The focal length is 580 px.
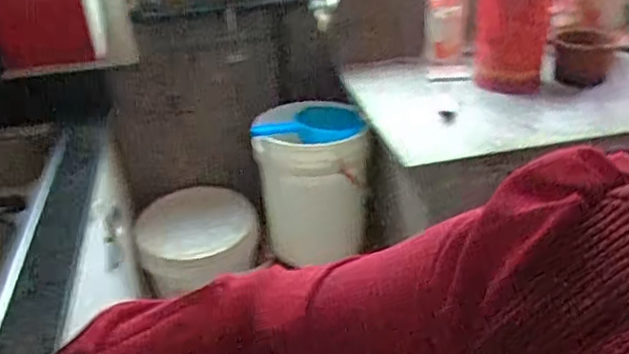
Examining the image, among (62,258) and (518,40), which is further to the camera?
(518,40)

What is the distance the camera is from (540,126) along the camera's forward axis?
4.114 feet

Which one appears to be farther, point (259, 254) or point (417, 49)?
point (417, 49)

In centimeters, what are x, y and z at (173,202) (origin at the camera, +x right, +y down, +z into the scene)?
(-40.6, 7.3, 167.9)

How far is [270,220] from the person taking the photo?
4.848ft

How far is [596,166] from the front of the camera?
0.258 metres

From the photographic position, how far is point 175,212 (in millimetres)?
1611

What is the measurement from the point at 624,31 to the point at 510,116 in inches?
12.26

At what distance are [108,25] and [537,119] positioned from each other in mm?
1005

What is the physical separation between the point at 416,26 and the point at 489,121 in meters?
0.551

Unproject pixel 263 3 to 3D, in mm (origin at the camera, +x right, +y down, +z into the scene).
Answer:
(-123, -420, 1404)

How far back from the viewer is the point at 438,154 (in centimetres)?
129.5

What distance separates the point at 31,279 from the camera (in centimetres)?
88.7

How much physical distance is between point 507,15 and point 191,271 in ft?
3.115

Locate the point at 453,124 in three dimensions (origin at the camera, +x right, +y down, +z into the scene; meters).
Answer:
(0.310, -0.118, 1.299)

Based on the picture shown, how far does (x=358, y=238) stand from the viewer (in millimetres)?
1576

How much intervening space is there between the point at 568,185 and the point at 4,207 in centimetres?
106.8

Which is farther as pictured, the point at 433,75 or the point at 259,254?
the point at 259,254

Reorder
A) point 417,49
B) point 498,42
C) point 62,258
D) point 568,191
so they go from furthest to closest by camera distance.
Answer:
1. point 417,49
2. point 498,42
3. point 62,258
4. point 568,191

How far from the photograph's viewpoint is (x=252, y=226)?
59.06 inches

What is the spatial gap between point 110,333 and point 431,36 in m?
1.233

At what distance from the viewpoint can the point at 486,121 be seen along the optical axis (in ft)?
4.308

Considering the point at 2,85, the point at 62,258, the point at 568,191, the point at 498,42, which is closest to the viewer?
the point at 568,191
